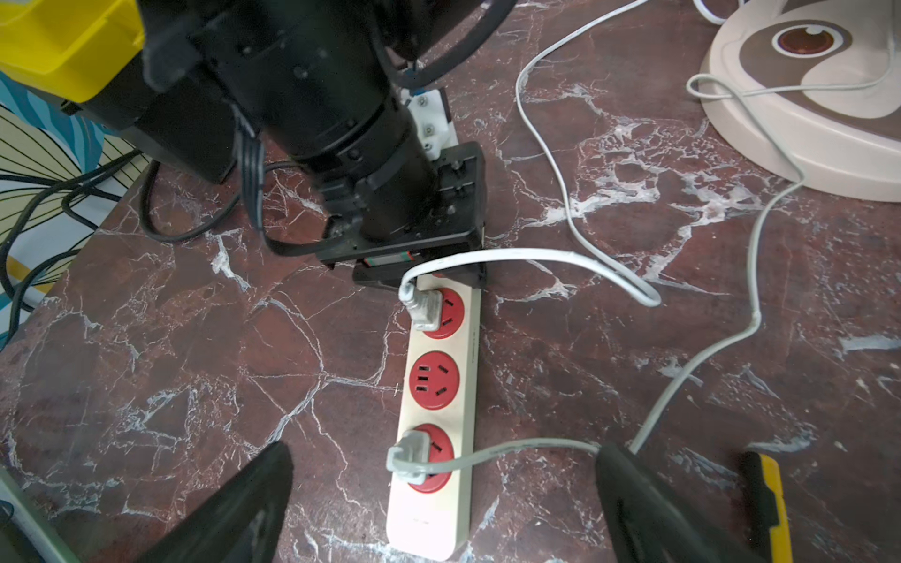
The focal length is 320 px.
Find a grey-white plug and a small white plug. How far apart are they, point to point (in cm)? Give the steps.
Grey-white plug: at (420, 301), depth: about 20.6 cm
Small white plug: at (411, 450), depth: about 18.9 cm
Difference in the image plane: about 8.2 cm
Depth difference = 20.6 - 18.9 = 1.7 cm
Straight-line distance = sqrt(difference in the image plane^2 + depth difference^2) = sqrt(8.2^2 + 1.7^2) = 8.4 cm
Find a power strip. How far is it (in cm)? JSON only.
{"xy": [427, 517], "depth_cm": 19.1}
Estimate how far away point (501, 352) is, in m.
0.248
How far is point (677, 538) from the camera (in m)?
0.064
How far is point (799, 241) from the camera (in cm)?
23.0
